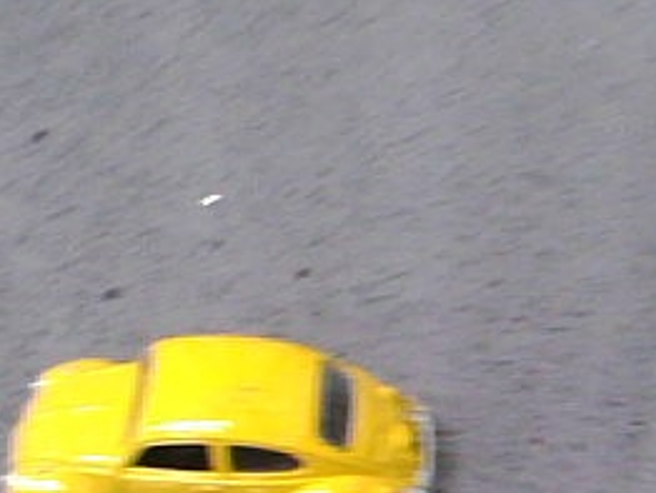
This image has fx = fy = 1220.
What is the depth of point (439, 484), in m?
0.328
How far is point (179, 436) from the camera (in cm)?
29.6
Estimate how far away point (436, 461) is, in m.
0.333
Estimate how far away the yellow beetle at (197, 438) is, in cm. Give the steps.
Actual span ≈ 10.9 cm
Edge pixels: (14, 434), (435, 445)
Span in pixels = √((435 − 14)² + (445 − 434)²) = 421 px
Depth = focal length × actual span ÷ span in pixels = 1220 × 10.9 ÷ 421 = 31.6 cm
